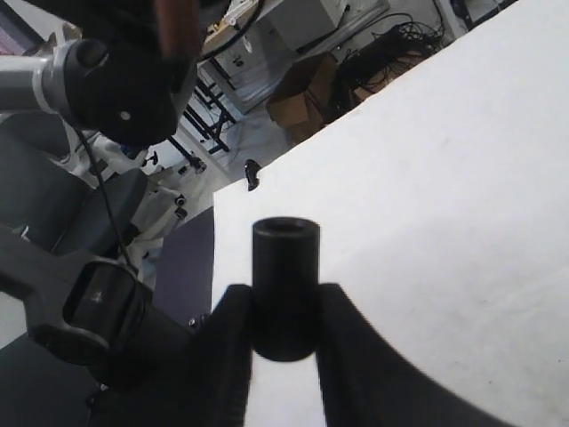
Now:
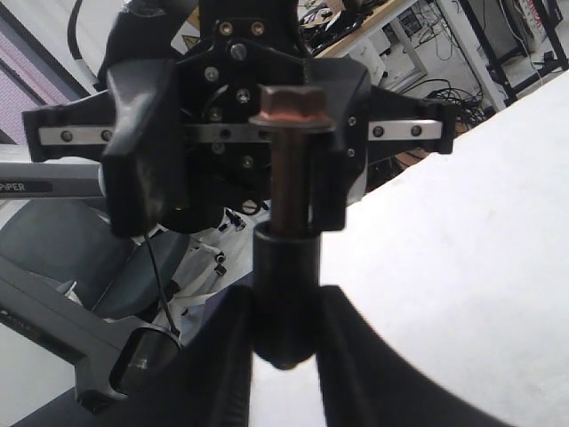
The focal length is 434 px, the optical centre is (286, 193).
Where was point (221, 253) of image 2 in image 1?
[181, 195]
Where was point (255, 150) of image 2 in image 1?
moved
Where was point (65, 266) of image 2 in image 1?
[16, 211]
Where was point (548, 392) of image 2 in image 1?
[494, 304]
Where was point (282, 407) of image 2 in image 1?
hidden
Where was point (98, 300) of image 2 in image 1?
[54, 245]
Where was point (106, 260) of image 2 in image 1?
[60, 204]
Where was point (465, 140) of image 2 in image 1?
[421, 71]
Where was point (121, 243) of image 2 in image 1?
[74, 186]
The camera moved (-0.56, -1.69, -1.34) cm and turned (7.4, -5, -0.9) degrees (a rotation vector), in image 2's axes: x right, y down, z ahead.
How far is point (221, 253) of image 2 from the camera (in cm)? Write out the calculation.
Same point in image 1: (181, 195)
Lens distortion: small
With the camera's turn undone = (181, 195) rotated by (-7.4, 5, 0.9) degrees = (219, 250)
Disparity in y = 250 - 253 = -3 px, too small to triangulate
Depth by eye ≈ 262.7 cm
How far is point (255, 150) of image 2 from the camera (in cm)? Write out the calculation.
Same point in image 1: it moved, so can't triangulate
Depth by eye ≈ 17.4 cm
